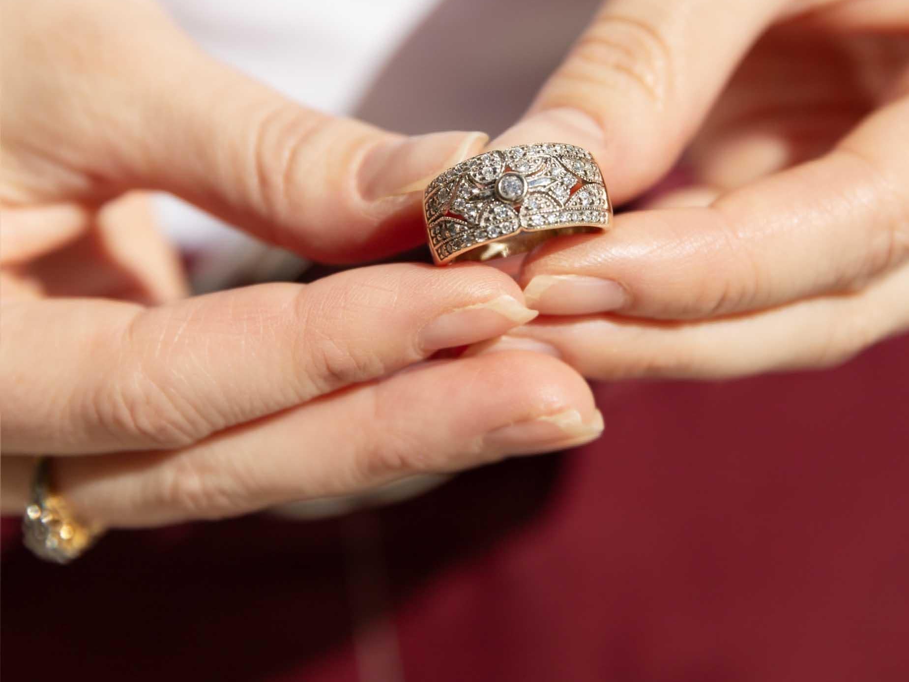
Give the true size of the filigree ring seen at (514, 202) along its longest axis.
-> 0.020 meters
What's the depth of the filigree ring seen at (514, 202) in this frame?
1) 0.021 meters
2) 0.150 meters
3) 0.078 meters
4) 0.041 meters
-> 2
